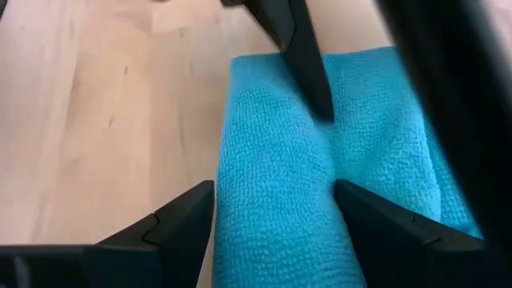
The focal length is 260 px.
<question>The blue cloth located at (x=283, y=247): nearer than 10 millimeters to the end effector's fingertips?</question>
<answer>no</answer>
